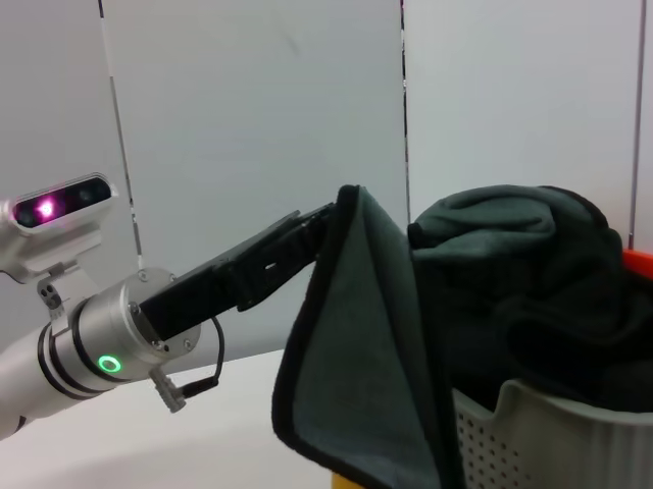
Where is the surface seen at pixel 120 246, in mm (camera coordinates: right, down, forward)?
(-268, 0, 784)

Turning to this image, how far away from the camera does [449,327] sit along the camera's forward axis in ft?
1.497

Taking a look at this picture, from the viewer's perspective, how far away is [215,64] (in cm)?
77.9

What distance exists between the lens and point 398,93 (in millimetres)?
874

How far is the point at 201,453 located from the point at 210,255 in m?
0.284

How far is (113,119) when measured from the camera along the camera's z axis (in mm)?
748

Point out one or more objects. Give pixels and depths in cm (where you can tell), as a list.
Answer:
- storage box [541,409]: 33.7 cm
- towel [357,337]

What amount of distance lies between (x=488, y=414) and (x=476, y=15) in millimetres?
509

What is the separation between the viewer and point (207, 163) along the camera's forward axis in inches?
31.55

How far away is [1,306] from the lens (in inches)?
29.46

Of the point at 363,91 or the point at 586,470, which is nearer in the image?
the point at 586,470

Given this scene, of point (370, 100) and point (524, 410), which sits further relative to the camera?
point (370, 100)

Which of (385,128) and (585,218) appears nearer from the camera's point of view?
(585,218)

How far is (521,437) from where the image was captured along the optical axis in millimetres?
359

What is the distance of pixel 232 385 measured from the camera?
0.772 m

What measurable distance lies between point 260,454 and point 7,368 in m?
0.293

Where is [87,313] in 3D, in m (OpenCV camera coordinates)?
(-0.149, 0.041, 0.376)

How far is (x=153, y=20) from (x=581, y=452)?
658 millimetres
